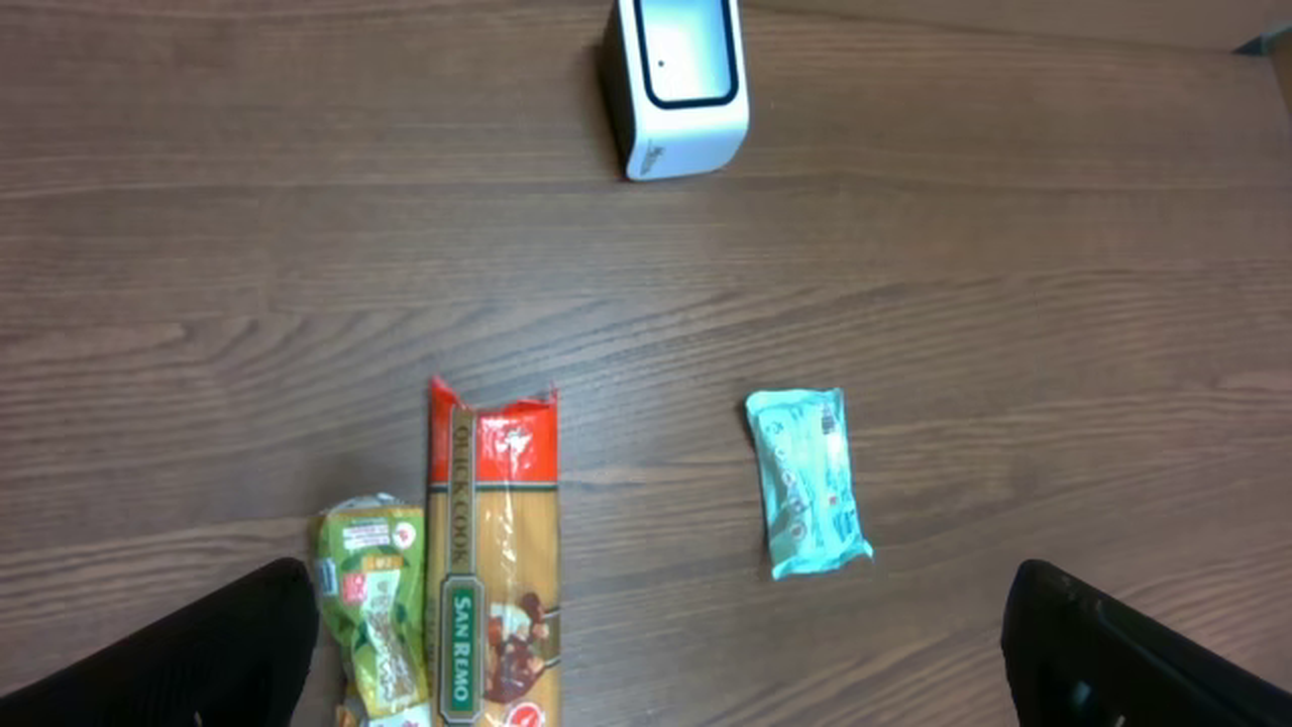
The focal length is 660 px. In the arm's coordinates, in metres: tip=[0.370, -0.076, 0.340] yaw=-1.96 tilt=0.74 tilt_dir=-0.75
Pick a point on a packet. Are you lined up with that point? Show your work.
Packet: at (796, 417)
Where the gripper would land if it went straight down: (482, 536)
Gap right in the image ≈ 0.223 m
Gap up in the image ≈ 0.086 m
Image right, in the arm's axes = (cos(yaw), sin(yaw)) = (cos(-1.96), sin(-1.96)) = (-0.379, -0.925)
Image up, in the arm's axes = (-sin(yaw), cos(yaw)) = (0.925, -0.379)
Move = gap right × image right + gap up × image up = 0.223 × (-0.379, -0.925) + 0.086 × (0.925, -0.379) = (-0.005, -0.239) m
Target = tip + move = (0.370, -0.076) + (-0.005, -0.239) = (0.365, -0.315) m
Length of the move = √((-0.005)² + (-0.239)²) = 0.239 m
Lined up (within 0.02 m)? 0.239 ≥ 0.02, so no
